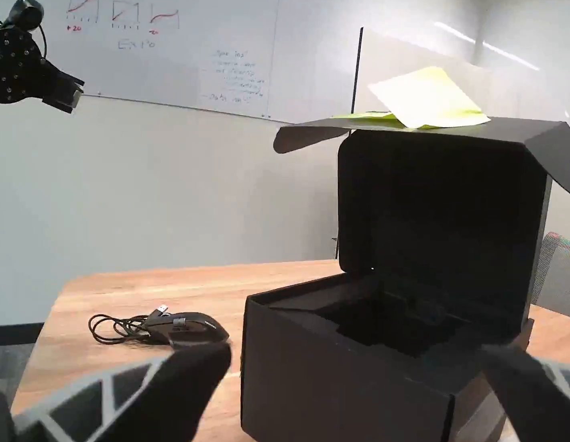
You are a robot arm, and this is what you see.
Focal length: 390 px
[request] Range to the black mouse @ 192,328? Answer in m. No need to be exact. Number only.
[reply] 0.6
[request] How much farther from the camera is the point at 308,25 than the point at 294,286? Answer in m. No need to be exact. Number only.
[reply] 1.9
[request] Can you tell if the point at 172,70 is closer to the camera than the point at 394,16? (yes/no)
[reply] yes
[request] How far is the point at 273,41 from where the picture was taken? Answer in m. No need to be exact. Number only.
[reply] 2.3
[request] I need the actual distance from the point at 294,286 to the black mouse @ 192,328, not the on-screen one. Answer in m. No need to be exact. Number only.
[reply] 0.2
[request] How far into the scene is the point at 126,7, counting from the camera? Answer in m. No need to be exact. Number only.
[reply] 1.9
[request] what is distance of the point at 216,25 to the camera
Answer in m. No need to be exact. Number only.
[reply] 2.1
